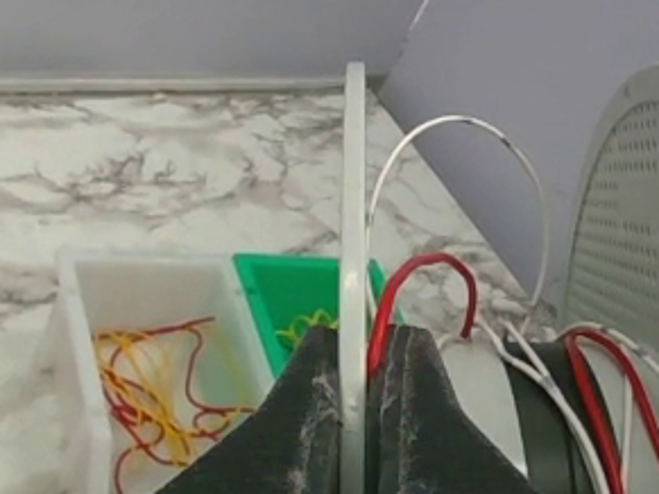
**i need the depth for point (252, 100)
Use cm. Leave out the unit.**
97.8

**Depth to point (465, 112), please. Use cm. Leave out the unit.**
103.5

**Estimate how far from the lens point (628, 334) is. Use cm. Leave out the unit.**
21.7

**What is the depth value of point (499, 230) (cm)? Leave out the unit.**
99.0

